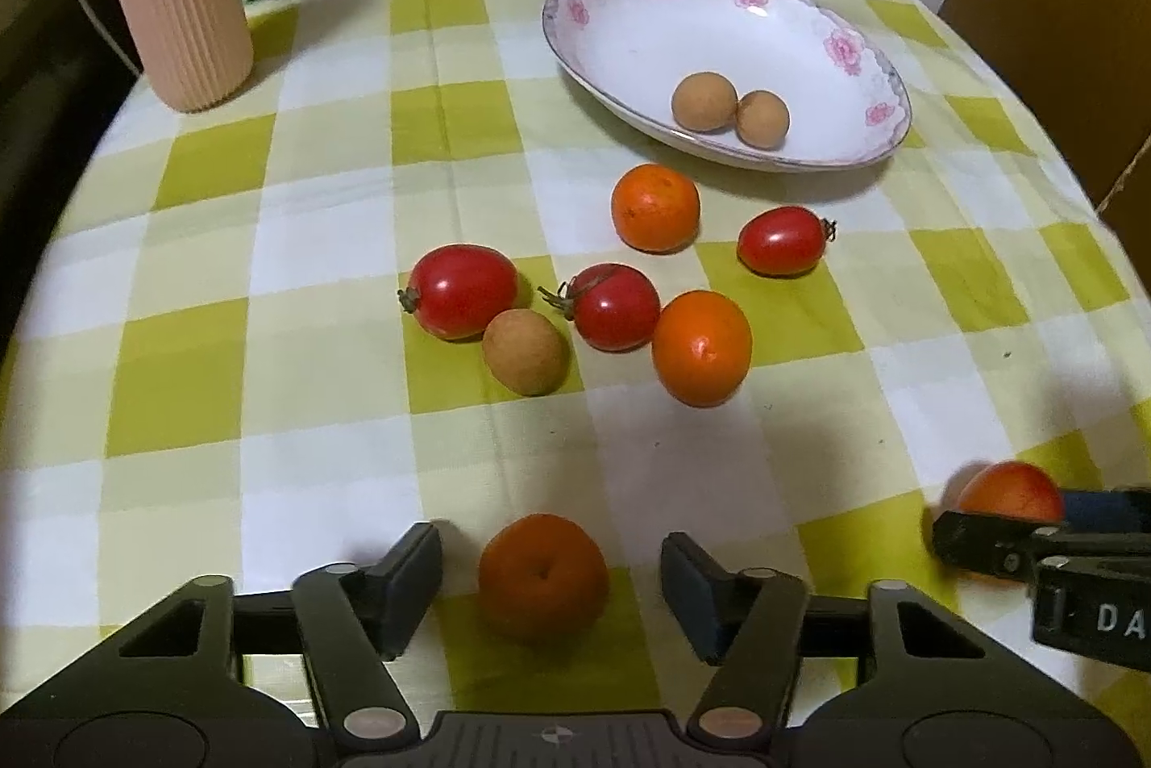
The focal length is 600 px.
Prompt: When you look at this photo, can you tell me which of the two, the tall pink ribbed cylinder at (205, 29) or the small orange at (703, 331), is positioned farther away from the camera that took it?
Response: The tall pink ribbed cylinder, I'd say.

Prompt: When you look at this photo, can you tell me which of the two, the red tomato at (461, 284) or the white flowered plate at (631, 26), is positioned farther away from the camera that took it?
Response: The white flowered plate, I'd say.

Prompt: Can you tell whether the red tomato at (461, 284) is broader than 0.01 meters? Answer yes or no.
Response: yes

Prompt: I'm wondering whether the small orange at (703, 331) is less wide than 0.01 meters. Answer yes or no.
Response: no

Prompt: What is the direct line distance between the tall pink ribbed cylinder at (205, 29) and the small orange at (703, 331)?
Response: Estimated: 0.256 meters.

